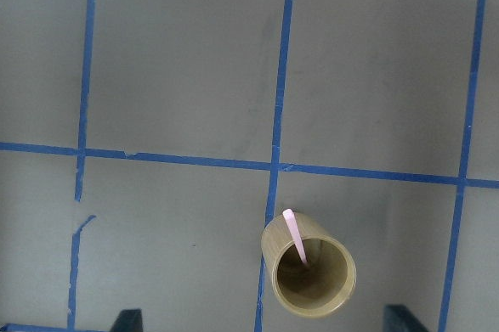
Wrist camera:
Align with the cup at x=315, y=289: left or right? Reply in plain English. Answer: In the photo, the cup at x=315, y=289 is found to the right of the gripper.
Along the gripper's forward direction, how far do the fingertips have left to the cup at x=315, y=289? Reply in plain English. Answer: The gripper's remaining advance to be level with the cup at x=315, y=289 is 0.256 metres.
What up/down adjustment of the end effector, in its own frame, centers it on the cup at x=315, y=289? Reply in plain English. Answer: The up/down offset of the cup at x=315, y=289 from the tool axis, in the tool frame, is 0.097 metres down.
